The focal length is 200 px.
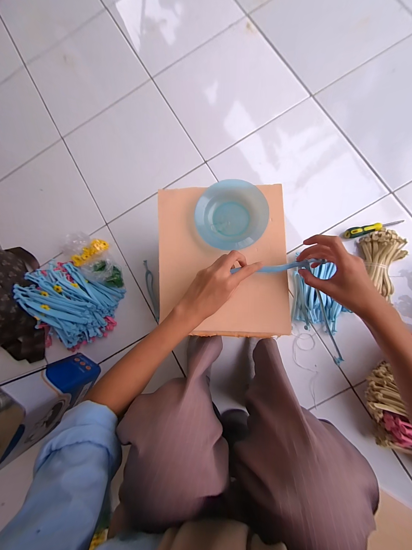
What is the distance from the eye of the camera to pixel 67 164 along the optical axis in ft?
2.33

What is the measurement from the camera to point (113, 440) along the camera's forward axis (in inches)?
9.81

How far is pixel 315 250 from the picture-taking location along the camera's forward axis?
1.022ft

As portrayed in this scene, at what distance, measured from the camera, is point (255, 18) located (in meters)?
0.68

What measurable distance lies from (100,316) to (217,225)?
18.42 inches

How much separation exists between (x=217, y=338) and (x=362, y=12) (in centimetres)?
113.9

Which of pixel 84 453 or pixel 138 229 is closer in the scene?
pixel 84 453

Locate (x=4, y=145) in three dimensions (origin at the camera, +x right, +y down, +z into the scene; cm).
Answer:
(-87.8, -56.6, 86.8)

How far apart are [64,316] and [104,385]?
1.257ft

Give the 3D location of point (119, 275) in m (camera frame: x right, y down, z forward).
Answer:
(-0.275, 0.001, 0.637)

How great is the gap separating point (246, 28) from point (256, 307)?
3.098 feet

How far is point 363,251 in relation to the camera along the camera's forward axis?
1.809ft

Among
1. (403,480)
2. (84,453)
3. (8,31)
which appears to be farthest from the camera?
(8,31)

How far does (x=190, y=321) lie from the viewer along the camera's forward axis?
11.87 inches

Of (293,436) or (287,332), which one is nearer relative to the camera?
(293,436)

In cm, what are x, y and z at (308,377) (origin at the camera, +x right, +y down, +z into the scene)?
(28.2, 28.2, 54.9)

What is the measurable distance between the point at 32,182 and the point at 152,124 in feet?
1.69

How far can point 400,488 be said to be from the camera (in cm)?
46.4

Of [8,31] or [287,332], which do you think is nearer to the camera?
[287,332]

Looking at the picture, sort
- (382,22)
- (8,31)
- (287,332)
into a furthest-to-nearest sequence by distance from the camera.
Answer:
(8,31), (382,22), (287,332)

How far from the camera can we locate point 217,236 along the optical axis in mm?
377

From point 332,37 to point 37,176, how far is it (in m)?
1.12

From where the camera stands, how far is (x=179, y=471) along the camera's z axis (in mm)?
195
